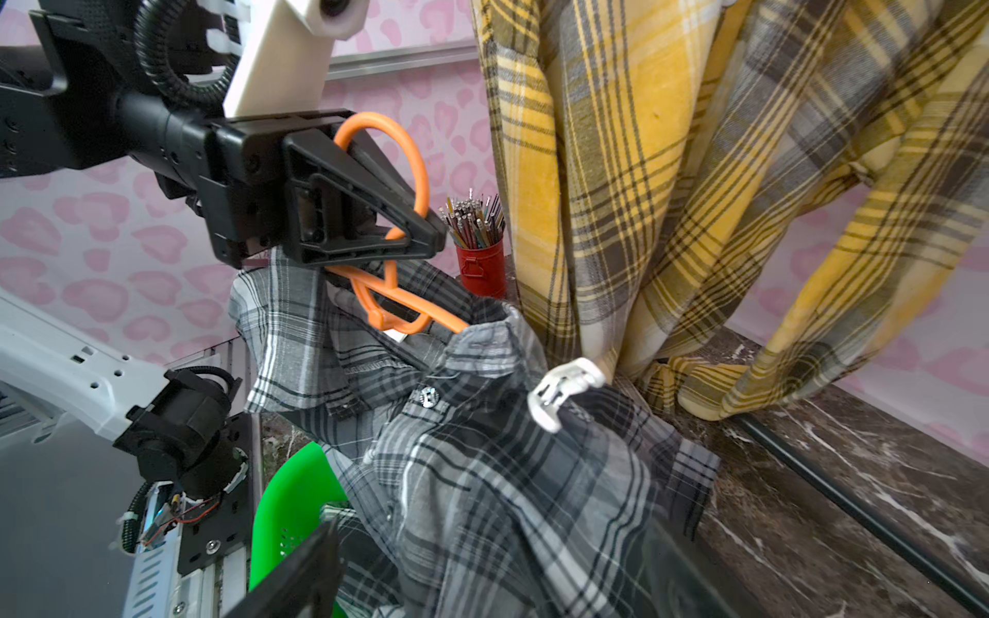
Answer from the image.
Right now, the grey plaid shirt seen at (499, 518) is 1.5 cm from the gripper tips.
